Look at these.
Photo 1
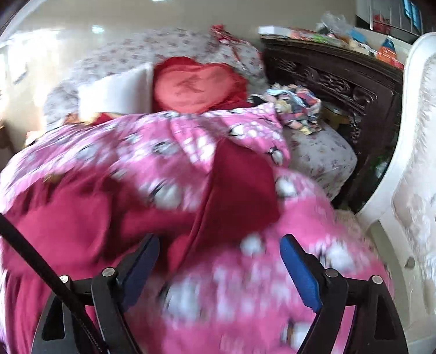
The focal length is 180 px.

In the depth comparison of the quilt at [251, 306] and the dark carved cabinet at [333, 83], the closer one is the quilt.
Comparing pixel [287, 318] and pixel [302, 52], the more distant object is pixel [302, 52].
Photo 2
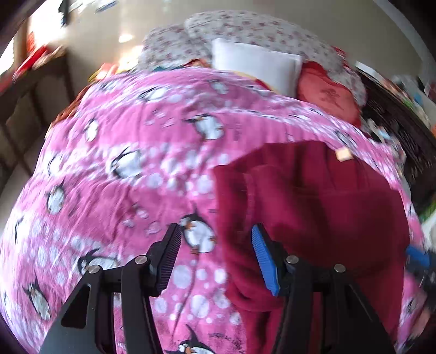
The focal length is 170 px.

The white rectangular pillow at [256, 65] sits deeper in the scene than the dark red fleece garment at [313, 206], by 378 mm.
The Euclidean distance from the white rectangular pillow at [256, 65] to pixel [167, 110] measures 561 mm.
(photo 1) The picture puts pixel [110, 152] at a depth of 321 mm.
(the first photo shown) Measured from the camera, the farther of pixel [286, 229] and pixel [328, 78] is pixel [328, 78].
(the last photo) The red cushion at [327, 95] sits 585 mm from the camera.
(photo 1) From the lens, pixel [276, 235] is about 216 mm away.
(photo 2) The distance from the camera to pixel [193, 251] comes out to 162 mm.
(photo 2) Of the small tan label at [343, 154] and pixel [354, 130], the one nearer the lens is the small tan label at [343, 154].
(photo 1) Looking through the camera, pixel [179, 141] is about 365 mm away.
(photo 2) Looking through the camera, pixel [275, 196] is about 144 mm away.
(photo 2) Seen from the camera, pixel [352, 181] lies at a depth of 188 mm.
